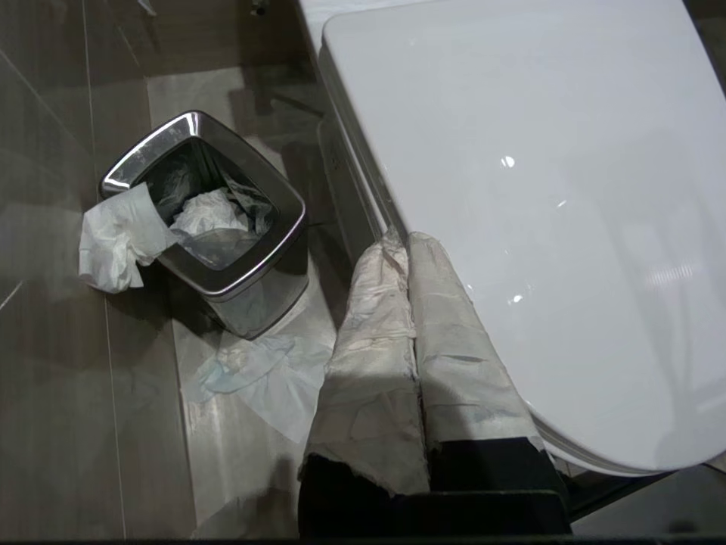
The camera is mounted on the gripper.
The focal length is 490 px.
Which is further off, point column 181, row 451 or point column 38, row 282?
Point column 181, row 451.

What depth would a depth sensor at the camera report for point column 541, row 129, in cm?
47.0 cm.

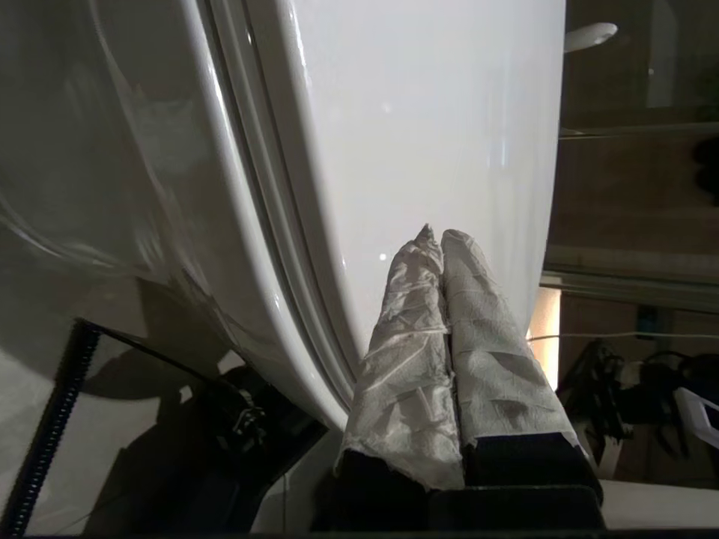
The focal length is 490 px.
Which is further off, point column 330, row 70 or point column 307, row 452?
Point column 307, row 452.

What depth would a depth sensor at the camera report for point column 657, row 156, in cm?
144.2 cm.

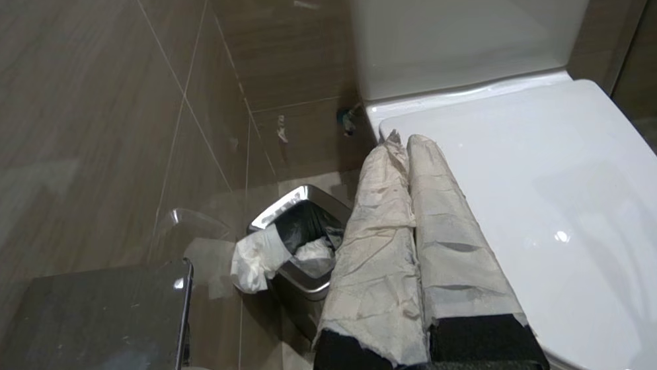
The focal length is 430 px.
Which is further off, point column 135, row 94 or point column 300, row 115?
Point column 300, row 115.

What depth would a depth sensor at the camera report for point column 375, row 65, in cm?
75.0 cm.

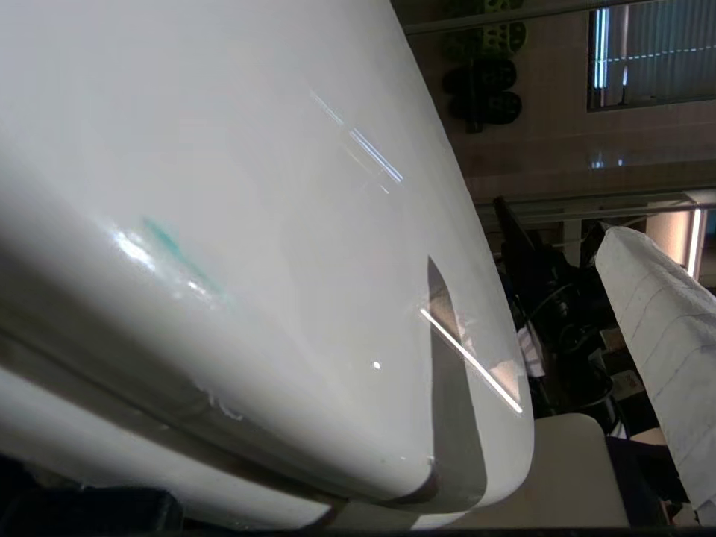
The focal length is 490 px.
Which is further off, point column 667, row 86 or point column 557, row 461?
Point column 667, row 86.

What depth would a depth sensor at the camera report for point column 562, row 309, in cm?
53.4 cm.

